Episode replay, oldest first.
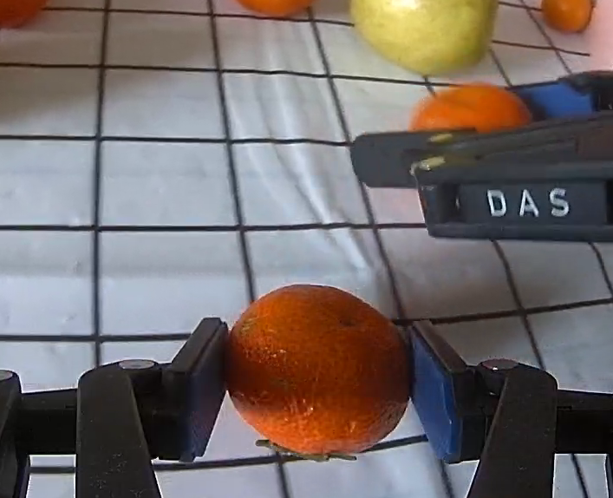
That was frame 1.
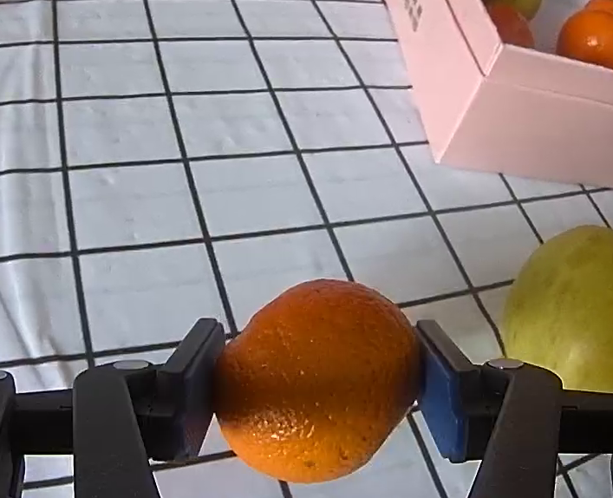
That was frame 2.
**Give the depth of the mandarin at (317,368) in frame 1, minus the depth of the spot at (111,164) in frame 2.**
-11.0 cm

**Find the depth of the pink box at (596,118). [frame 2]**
26.6 cm

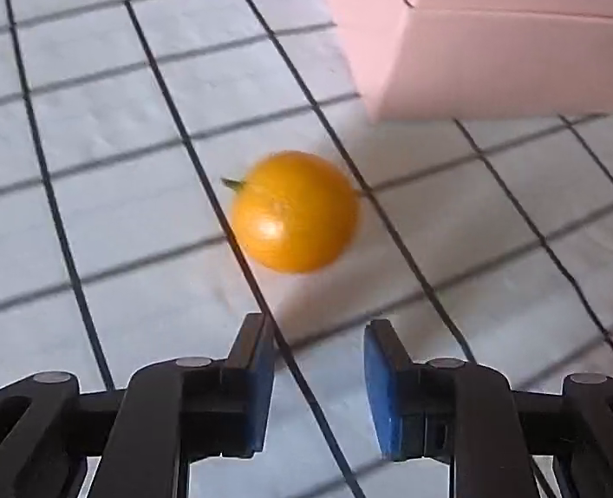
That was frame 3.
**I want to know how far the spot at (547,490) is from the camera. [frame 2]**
6.9 cm

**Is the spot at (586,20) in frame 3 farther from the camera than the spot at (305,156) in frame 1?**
no

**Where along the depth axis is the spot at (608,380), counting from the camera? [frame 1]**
21.2 cm

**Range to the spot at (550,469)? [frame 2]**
7.2 cm

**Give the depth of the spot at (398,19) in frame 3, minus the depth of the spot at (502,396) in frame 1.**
9.3 cm

